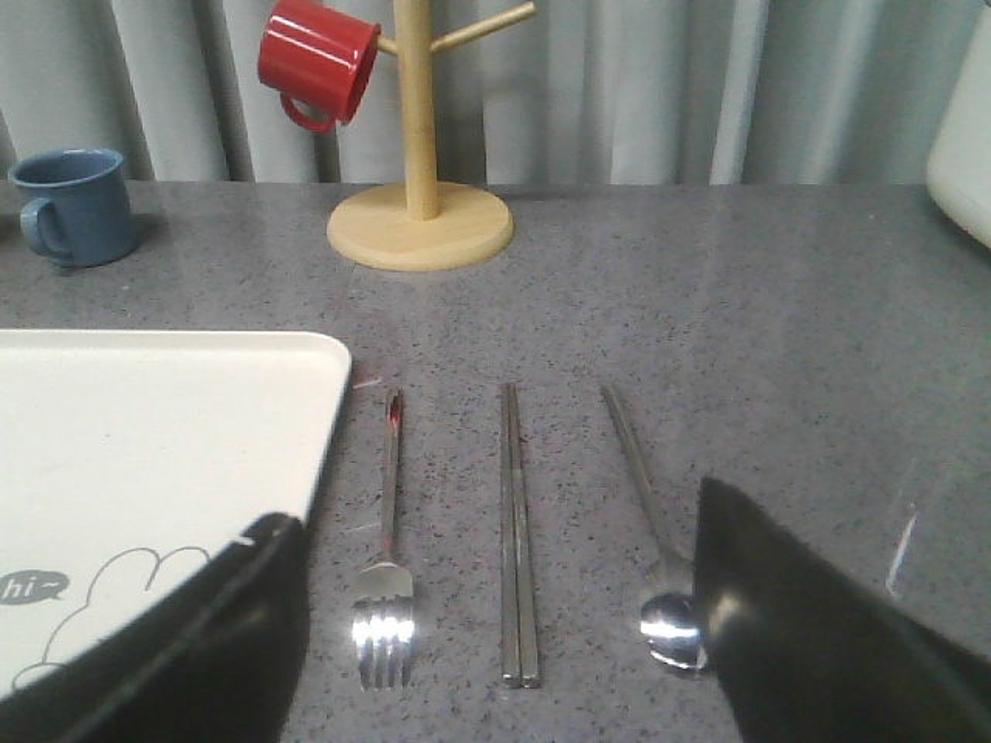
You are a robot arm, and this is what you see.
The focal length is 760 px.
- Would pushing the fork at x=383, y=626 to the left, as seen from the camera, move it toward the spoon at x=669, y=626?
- No
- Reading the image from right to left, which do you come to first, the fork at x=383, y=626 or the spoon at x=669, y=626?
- The spoon
